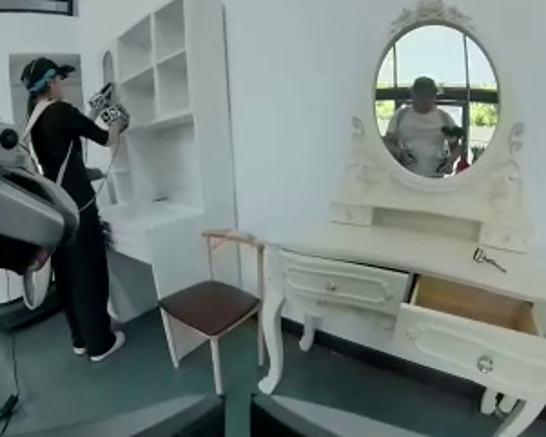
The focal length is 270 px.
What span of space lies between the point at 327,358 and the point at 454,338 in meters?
1.051

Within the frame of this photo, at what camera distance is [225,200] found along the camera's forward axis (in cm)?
160.0

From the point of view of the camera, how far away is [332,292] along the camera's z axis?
83.6 centimetres

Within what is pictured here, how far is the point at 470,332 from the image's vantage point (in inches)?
19.22

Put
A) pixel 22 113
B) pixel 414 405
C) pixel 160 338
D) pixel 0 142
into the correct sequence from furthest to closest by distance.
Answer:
pixel 22 113 → pixel 160 338 → pixel 414 405 → pixel 0 142

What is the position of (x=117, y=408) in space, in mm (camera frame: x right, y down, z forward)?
(-752, 907, 993)

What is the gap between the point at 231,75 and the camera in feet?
4.946

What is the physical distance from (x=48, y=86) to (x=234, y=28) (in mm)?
1009

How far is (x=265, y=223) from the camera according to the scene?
5.228ft

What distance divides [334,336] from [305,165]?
3.164 ft

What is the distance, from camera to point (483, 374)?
46.7 cm

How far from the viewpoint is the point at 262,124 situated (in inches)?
57.94

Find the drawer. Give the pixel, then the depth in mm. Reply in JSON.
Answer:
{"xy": [477, 305], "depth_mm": 693}

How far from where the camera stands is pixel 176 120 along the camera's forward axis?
152.8 cm

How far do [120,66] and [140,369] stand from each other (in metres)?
1.945

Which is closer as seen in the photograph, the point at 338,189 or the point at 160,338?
the point at 338,189

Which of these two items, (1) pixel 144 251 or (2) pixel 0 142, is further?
(1) pixel 144 251

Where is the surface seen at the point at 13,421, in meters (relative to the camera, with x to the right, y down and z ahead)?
(-1.315, 0.982, 0.781)
